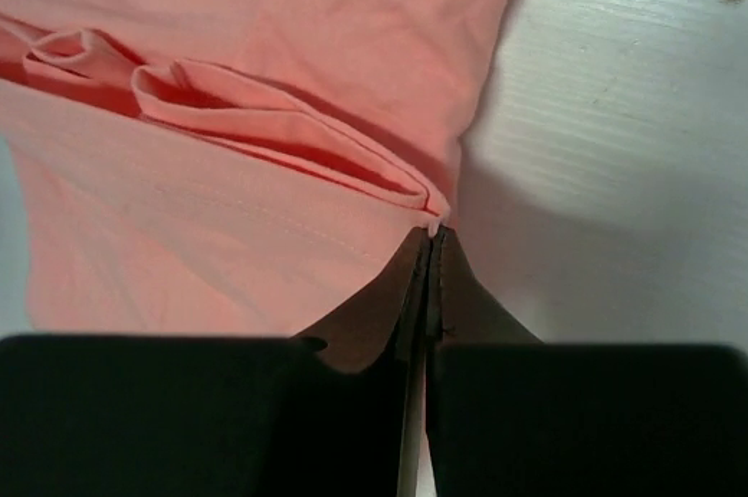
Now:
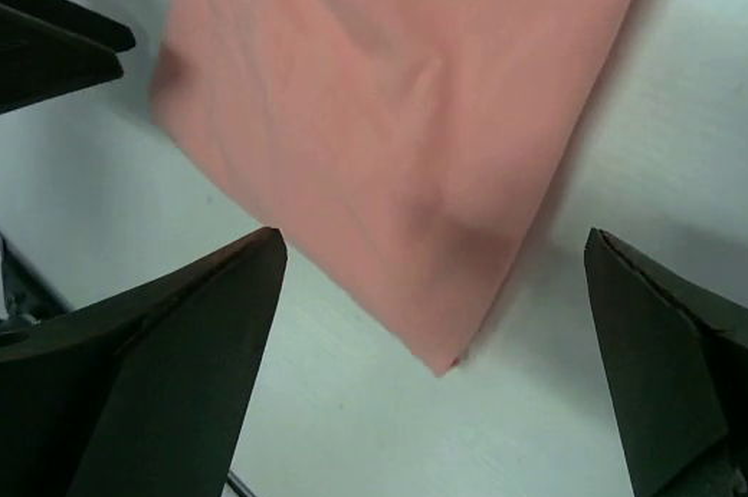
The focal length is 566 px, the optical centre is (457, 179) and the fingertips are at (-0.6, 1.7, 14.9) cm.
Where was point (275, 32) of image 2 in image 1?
[144, 268]
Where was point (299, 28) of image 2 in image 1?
[167, 267]
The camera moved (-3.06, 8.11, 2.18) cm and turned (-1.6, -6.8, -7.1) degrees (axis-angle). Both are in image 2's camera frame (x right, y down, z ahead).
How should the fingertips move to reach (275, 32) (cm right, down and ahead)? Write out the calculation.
Match in image 1: (144, 268)
Lens distortion: small
With the camera's turn undone = (144, 268) rotated by (1.6, 6.8, 7.1) degrees = (220, 214)
Disparity in y = 214 - 32 = 182 px
Pixels from centre = 214 - 179 = 35 px
Depth = (focal length * move down - pixels from centre * move ahead) / disparity = (566 * 8.11 - 35 * 2.18) / 182 = (4590.26 - 76.3) / 182 = 4513.96 / 182 = 24.8 cm
Right of the camera = (x - centre x) * depth / focal length = (275 - 457) * 24.8 / 566 = -8.0 cm
Down from the camera = (y - centre y) * depth / focal length = (32 - 179) * 24.8 / 566 = -6.4 cm
Offset = (right, down, depth) - fingertips = (-8.0, -6.4, 24.8) - (-0.6, 1.7, 14.9) = (-7.4, -8.1, 9.9) cm
Is that point where the fingertips would close? no
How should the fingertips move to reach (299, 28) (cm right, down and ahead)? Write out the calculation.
Match in image 1: (167, 267)
Lens distortion: small
With the camera's turn undone = (167, 267) rotated by (1.6, 6.8, 7.1) degrees = (241, 216)
Disparity in y = 216 - 28 = 188 px
Pixels from centre = 216 - 179 = 37 px
Depth = (focal length * move down - pixels from centre * move ahead) / disparity = (566 * 8.11 - 37 * 2.18) / 188 = (4590.26 - 80.66) / 188 = 4509.6 / 188 = 24.0 cm
Right of the camera = (x - centre x) * depth / focal length = (299 - 457) * 24.0 / 566 = -6.7 cm
Down from the camera = (y - centre y) * depth / focal length = (28 - 179) * 24.0 / 566 = -6.4 cm
Offset = (right, down, depth) - fingertips = (-6.7, -6.4, 24.0) - (-0.6, 1.7, 14.9) = (-6.1, -8.1, 9.1) cm
Is that point where the fingertips would close? no
